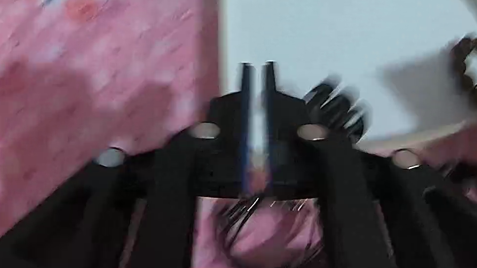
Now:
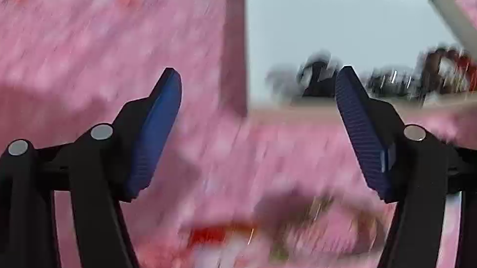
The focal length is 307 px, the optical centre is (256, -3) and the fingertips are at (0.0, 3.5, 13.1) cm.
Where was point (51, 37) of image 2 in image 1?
out of view
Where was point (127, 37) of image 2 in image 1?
[79, 59]
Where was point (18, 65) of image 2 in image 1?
out of view
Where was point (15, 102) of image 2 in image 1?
out of view
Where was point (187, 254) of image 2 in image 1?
out of view
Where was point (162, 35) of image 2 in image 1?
[121, 52]
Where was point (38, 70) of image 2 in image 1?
out of view
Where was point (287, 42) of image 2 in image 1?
[276, 48]
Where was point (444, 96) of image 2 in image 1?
[476, 104]
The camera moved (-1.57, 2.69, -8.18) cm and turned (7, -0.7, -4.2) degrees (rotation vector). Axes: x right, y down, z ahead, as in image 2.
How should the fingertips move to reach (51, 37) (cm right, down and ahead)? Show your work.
Match in image 1: out of view, so can't triangulate
Depth by eye ≈ 26.9 cm
Right of the camera ≈ -21.8 cm
Down from the camera ≈ 4.2 cm
From the fingertips = (right, down, depth) - fingertips = (-21.8, 4.2, 26.9) - (0.0, 3.5, 13.1) = (-21.8, 0.7, 13.8) cm
Is that point where the fingertips would close? no
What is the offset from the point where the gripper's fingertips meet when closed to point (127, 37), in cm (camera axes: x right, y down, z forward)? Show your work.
Match in image 1: (79, 59)
Lens distortion: too large to triangulate
Depth by eye ≈ 30.1 cm
Right of the camera ≈ -13.7 cm
Down from the camera ≈ 4.2 cm
From the fingertips = (right, down, depth) - fingertips = (-13.7, 4.2, 30.1) - (0.0, 3.5, 13.1) = (-13.7, 0.7, 17.0) cm
Is that point where the fingertips would close? no
